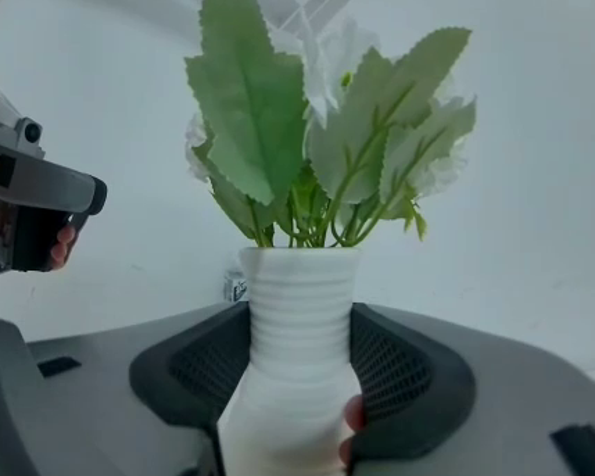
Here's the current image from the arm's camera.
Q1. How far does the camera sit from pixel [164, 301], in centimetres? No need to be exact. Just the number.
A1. 51

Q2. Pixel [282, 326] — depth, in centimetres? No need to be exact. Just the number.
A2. 9

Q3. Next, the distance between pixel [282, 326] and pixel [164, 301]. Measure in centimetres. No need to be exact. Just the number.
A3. 56

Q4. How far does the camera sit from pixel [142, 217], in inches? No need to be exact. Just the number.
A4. 18

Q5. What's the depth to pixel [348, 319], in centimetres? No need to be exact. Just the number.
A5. 10

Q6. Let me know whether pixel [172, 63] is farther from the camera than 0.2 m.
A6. yes

